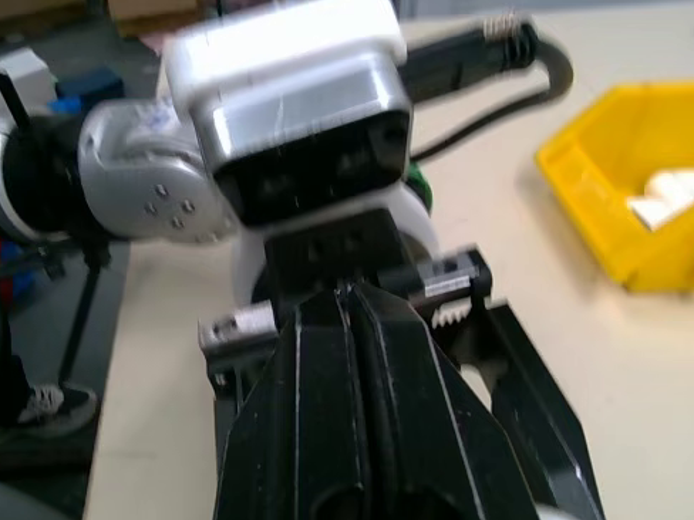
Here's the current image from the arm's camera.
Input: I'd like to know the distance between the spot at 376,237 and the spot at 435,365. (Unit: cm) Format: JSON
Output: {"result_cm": 7.3}
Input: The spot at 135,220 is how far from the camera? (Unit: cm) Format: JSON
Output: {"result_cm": 23.7}
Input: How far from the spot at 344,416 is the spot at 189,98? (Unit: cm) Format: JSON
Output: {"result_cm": 6.5}
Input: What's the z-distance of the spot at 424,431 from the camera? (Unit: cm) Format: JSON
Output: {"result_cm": 6.1}
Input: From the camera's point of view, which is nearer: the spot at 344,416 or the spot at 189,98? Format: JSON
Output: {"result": "spot at 344,416"}
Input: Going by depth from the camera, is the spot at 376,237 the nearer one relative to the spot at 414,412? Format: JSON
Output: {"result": false}
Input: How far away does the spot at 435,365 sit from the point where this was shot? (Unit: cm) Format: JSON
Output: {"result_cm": 7.0}
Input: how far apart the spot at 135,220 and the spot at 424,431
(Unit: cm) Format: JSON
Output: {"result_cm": 20.6}
